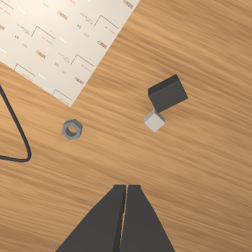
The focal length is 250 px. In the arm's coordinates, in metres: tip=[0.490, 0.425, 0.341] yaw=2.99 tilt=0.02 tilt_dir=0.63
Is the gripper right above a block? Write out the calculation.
Block: pixel (167, 94)
Where the gripper would land: (140, 85)
Offset right in the picture ≈ 0.042 m
Offset up in the picture ≈ -0.001 m
Picture right, in the arm's axes = (cos(yaw), sin(yaw)) = (cos(2.99), sin(2.99)) = (-0.989, 0.151)
Picture up, in the arm's axes = (-sin(yaw), cos(yaw)) = (-0.151, -0.989)
Move = offset right × picture right + offset up × picture up = 0.042 × (-0.989, 0.151) + (-0.001) × (-0.151, -0.989) = (-0.041, 0.007) m
Goal = tip + move = (0.490, 0.425) + (-0.041, 0.007) = (0.449, 0.432) m
Distance to move = √((-0.041)² + 0.007²) = 0.042 m
Lined up (within 0.02 m)? 0.042 ≥ 0.02, so no
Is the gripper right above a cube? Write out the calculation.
Cube: pixel (154, 120)
Where the gripper would land: (140, 85)
Offset right in the picture ≈ 0.026 m
Offset up in the picture ≈ -0.055 m
Picture right, in the arm's axes = (cos(yaw), sin(yaw)) = (cos(2.99), sin(2.99)) = (-0.989, 0.151)
Picture up, in the arm's axes = (-sin(yaw), cos(yaw)) = (-0.151, -0.989)
Move = offset right × picture right + offset up × picture up = 0.026 × (-0.989, 0.151) + (-0.055) × (-0.151, -0.989) = (-0.017, 0.058) m
Goal = tip + move = (0.490, 0.425) + (-0.017, 0.058) = (0.473, 0.483) m
Distance to move = √((-0.017)² + 0.058²) = 0.060 m
Lined up (within 0.02 m)? 0.060 ≥ 0.02, so no
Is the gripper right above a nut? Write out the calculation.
Nut: pixel (69, 133)
Where the gripper would land: (140, 85)
Offset right in the picture ≈ -0.130 m
Offset up in the picture ≈ -0.092 m
Picture right, in the arm's axes = (cos(yaw), sin(yaw)) = (cos(2.99), sin(2.99)) = (-0.989, 0.151)
Picture up, in the arm's axes = (-sin(yaw), cos(yaw)) = (-0.151, -0.989)
Move = offset right × picture right + offset up × picture up = -0.130 × (-0.989, 0.151) + (-0.092) × (-0.151, -0.989) = (0.142, 0.071) m
Goal = tip + move = (0.490, 0.425) + (0.142, 0.071) = (0.632, 0.496) m
Distance to move = √(0.142² + 0.071²) = 0.159 m
Lined up (within 0.02 m)? 0.159 ≥ 0.02, so no
